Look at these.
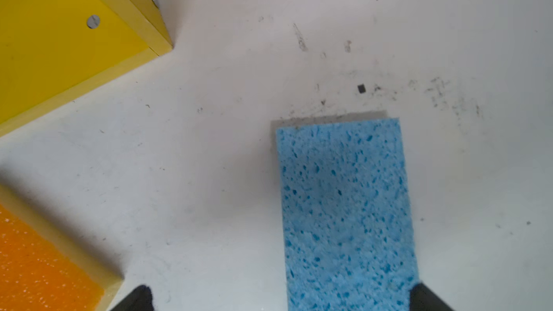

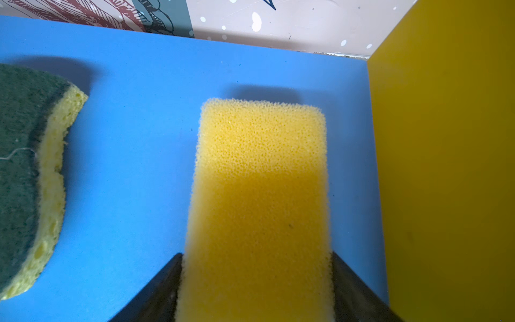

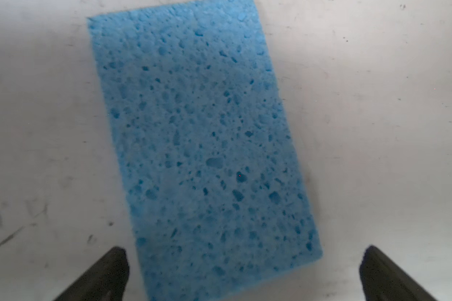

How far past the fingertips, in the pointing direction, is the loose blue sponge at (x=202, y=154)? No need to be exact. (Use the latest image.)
About 27 millimeters, forward only.

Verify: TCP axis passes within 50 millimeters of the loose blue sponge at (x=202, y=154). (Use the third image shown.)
Yep

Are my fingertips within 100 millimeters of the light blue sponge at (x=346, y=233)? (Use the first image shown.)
Yep

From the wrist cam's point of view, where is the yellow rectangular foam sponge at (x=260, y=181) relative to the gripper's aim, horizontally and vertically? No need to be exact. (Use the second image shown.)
Go 3 millimeters right and 38 millimeters up.

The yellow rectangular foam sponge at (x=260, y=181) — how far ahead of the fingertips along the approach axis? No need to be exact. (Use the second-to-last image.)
About 13 millimeters.

